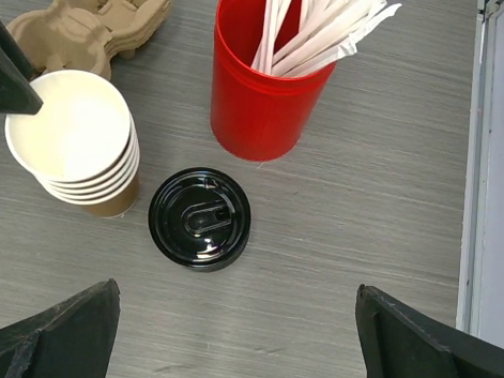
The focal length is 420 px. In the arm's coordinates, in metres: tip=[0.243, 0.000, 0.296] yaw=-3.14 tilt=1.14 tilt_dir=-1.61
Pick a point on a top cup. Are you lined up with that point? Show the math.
Top cup: at (74, 139)
Spot straight below the gripper: (213, 336)
Gap right in the picture ≈ -0.115 m
Gap up in the picture ≈ 0.139 m
Picture right, in the arm's axes = (cos(yaw), sin(yaw)) = (cos(-3.14), sin(-3.14)) = (-1.000, -0.002)
Picture up, in the arm's axes = (-sin(yaw), cos(yaw)) = (0.002, -1.000)
Move = gap right * picture right + gap up * picture up = -0.115 * (-1.000, -0.002) + 0.139 * (0.002, -1.000) = (0.115, -0.139) m
Goal = tip + move = (0.243, 0.000) + (0.115, -0.139) = (0.358, -0.139) m
Length of the move = sqrt(0.115^2 + (-0.139)^2) = 0.180 m
Lined up (within 0.02 m)? 0.180 >= 0.02, so no
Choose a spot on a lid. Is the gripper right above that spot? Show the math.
Lid: at (200, 211)
Spot straight below the gripper: (213, 336)
Gap right in the picture ≈ -0.017 m
Gap up in the picture ≈ 0.107 m
Picture right, in the arm's axes = (cos(yaw), sin(yaw)) = (cos(-3.14), sin(-3.14)) = (-1.000, -0.002)
Picture up, in the arm's axes = (-sin(yaw), cos(yaw)) = (0.002, -1.000)
Move = gap right * picture right + gap up * picture up = -0.017 * (-1.000, -0.002) + 0.107 * (0.002, -1.000) = (0.017, -0.107) m
Goal = tip + move = (0.243, 0.000) + (0.017, -0.107) = (0.260, -0.107) m
Length of the move = sqrt(0.017^2 + (-0.107)^2) = 0.108 m
Lined up (within 0.02 m)? 0.108 >= 0.02, so no
